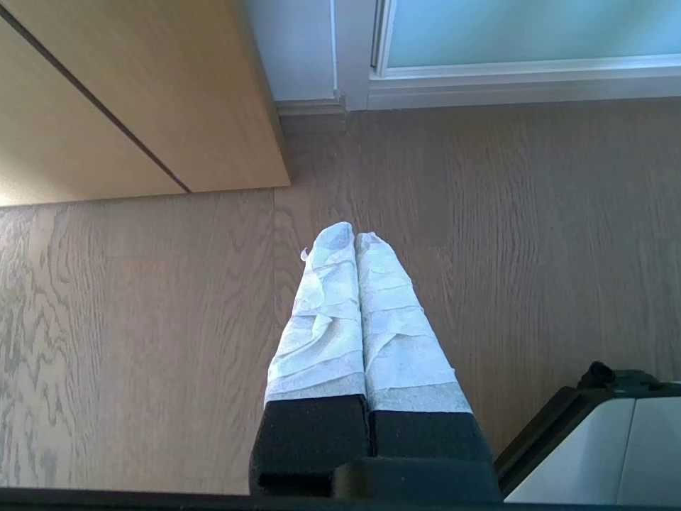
the cabinet at [99, 93] depth from viewpoint (inches) = 16.5
the spot at pixel [563, 288] distance from viewpoint (inches) = 27.7
the spot at pixel [465, 272]/the spot at pixel [254, 136] farther from lens = spot at pixel [465, 272]
nearer the camera, the spot at pixel [552, 96] or the spot at pixel [391, 47] = spot at pixel [391, 47]
camera depth of the spot at pixel [525, 418] (inches) = 26.2
the spot at pixel [433, 308] camera distance (inches) = 27.4
